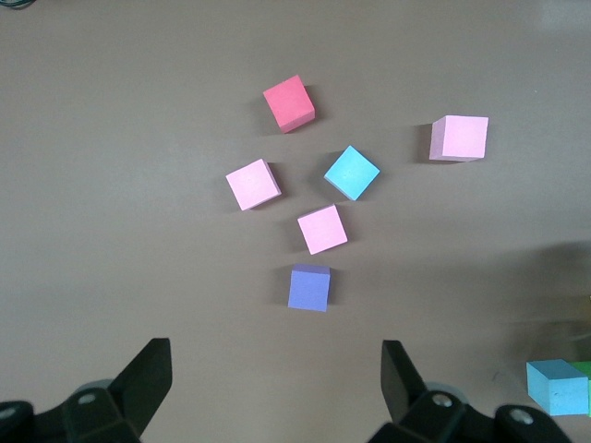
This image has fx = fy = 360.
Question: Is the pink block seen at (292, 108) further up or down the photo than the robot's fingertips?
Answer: up

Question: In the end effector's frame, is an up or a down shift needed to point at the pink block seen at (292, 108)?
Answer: up

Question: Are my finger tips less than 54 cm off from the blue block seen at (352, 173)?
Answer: yes

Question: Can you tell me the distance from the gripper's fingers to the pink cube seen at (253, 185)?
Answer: 41.5 cm

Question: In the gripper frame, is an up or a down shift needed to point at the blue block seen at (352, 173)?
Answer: up

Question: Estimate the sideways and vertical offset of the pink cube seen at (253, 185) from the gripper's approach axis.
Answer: left by 6.0 cm and up by 9.0 cm

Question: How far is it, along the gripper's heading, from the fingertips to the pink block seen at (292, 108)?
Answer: 39.7 cm

